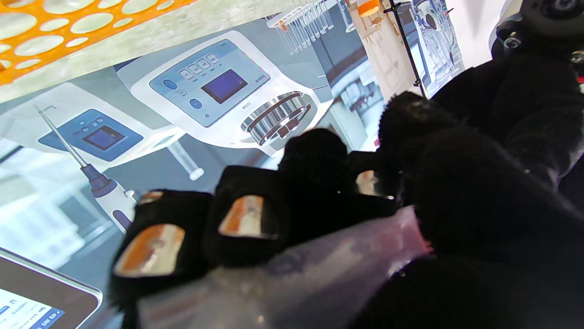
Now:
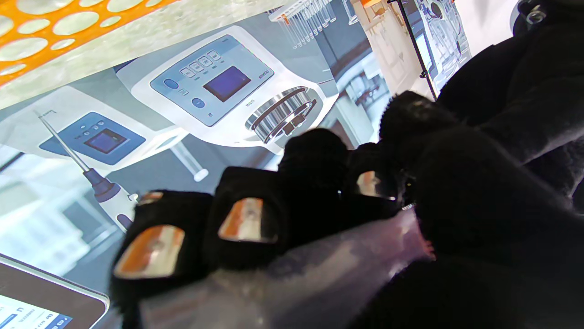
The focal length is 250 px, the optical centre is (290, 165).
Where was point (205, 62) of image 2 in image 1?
[203, 65]
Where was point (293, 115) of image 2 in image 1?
[287, 119]
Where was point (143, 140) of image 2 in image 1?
[141, 138]
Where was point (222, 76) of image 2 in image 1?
[220, 78]
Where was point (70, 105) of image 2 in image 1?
[70, 101]
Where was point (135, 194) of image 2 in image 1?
[131, 191]
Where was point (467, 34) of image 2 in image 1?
[460, 46]
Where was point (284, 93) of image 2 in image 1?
[279, 97]
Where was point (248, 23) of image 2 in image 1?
[247, 28]
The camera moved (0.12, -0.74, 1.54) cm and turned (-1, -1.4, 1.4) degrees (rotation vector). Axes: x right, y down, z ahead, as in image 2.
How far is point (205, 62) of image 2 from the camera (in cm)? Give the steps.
In image 1: (203, 65)
Lens distortion: small
Corrected for the turn = (203, 65) rotated by (1, 1.4, -1.4) degrees = (207, 63)
Shift in x = 207 - 205 = 2 px, too small to triangulate
Estimated depth ≈ 64.3 cm
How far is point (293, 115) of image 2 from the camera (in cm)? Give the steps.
In image 1: (287, 119)
Lens distortion: small
Corrected for the turn = (287, 119) rotated by (1, 1.4, -1.4) degrees = (292, 114)
Shift in x = 292 - 293 = -1 px, too small to triangulate
Estimated depth ≈ 83.6 cm
